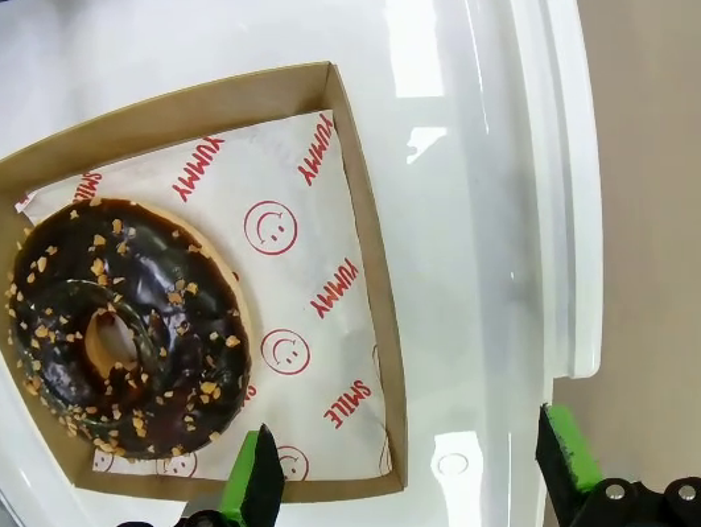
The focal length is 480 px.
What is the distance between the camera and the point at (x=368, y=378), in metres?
Looks like 0.160 metres.

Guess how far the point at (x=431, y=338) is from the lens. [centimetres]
It's roughly 15.7 centimetres from the lens.

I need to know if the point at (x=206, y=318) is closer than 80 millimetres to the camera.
no

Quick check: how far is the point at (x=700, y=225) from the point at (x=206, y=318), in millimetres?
About 178 millimetres apart.

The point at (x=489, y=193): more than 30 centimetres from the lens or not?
no

